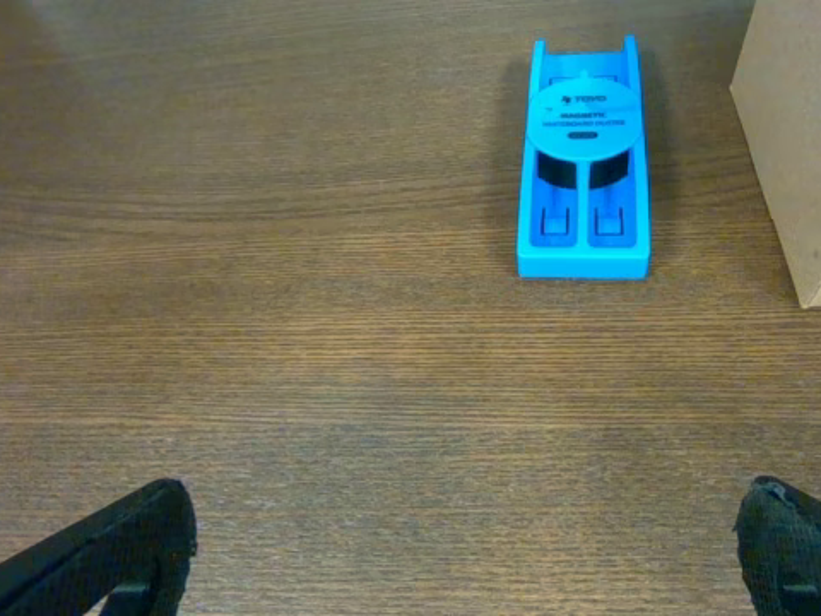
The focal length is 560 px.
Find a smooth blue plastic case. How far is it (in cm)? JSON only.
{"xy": [585, 213], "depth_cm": 22.6}
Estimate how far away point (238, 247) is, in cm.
27.4
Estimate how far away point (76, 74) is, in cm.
38.1
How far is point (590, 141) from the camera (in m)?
0.240
